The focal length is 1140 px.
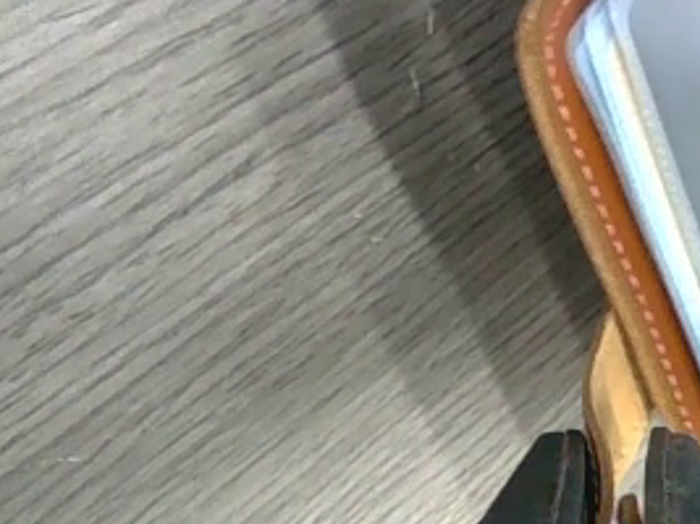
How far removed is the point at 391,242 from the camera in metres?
0.176

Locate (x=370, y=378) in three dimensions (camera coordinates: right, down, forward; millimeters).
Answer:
(4, 18, 178)

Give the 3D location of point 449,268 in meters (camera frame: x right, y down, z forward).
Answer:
(0.016, 0.001, 0.183)

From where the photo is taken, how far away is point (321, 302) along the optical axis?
171 millimetres

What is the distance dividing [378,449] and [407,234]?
0.034 m

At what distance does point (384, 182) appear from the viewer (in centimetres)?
17.4

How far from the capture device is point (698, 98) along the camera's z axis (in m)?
0.170

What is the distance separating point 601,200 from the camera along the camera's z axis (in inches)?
5.70

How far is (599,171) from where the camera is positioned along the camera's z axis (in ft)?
0.474

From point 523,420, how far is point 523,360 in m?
0.011

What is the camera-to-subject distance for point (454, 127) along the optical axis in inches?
7.01

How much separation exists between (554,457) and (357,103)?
66 millimetres

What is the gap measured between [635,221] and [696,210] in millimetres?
18

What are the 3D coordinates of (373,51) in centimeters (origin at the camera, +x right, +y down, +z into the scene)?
(0.4, -3.0, 16.9)

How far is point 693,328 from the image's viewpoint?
0.159m

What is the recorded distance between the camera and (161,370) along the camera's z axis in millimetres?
161

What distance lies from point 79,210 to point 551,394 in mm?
88
